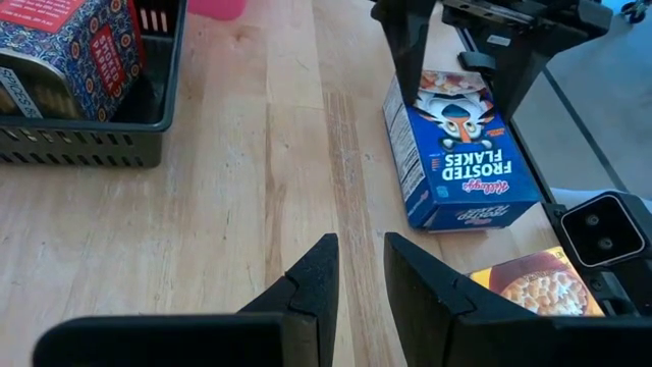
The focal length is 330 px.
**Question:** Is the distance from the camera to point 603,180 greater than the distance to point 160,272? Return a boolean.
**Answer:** true

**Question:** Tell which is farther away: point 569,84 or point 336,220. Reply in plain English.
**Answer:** Point 569,84 is the more distant one.

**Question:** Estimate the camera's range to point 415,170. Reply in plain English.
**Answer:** The depth is 8.7 inches.

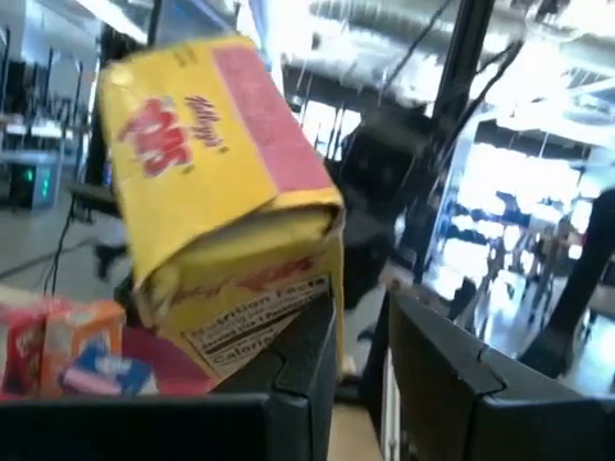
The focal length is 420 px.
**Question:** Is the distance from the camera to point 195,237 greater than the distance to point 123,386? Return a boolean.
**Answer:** false

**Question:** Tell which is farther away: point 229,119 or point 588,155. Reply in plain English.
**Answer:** Point 588,155 is the more distant one.

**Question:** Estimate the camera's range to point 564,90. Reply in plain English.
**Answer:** The depth is 158.0 inches.

